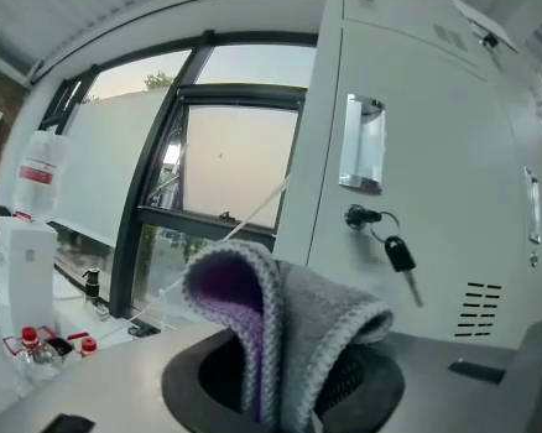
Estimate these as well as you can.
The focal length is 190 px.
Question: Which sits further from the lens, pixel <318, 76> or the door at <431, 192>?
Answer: pixel <318, 76>

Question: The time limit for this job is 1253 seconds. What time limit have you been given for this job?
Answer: 1253 seconds

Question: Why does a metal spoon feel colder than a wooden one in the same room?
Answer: Metal conducts heat away from your hand faster than wood does.

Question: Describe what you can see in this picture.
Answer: A folded grey and purple cloth is held upright in front of a pale metal cabinet with keys in its lock, with windows, bottles and a white box off to the left.

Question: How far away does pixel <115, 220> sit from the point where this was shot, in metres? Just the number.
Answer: 1.075

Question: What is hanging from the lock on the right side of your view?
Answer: A key on a ring

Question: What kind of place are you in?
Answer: I'm in an indoor room with large dark-framed windows.

